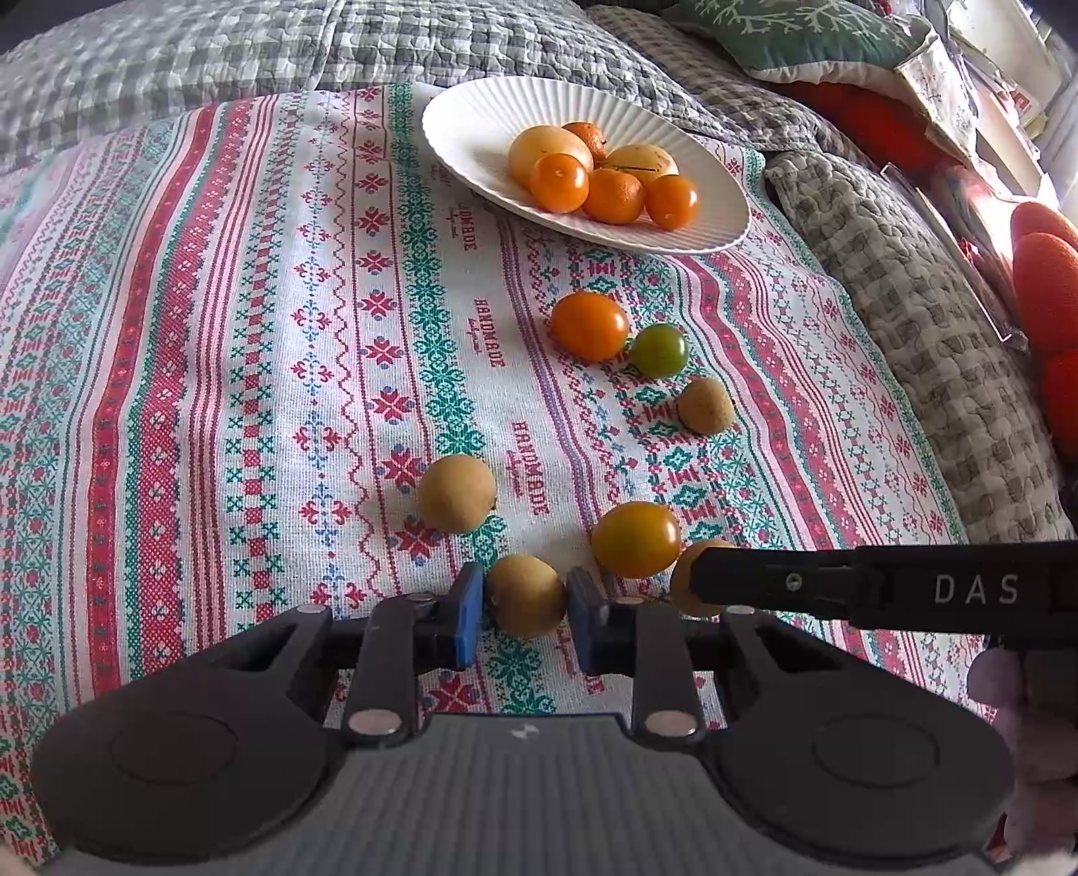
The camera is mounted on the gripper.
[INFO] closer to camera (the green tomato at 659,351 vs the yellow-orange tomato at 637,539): yellow-orange tomato
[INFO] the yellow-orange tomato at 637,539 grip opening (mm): 33
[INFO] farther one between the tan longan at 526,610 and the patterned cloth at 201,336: patterned cloth
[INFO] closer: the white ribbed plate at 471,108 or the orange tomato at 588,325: orange tomato
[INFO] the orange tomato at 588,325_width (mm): 36
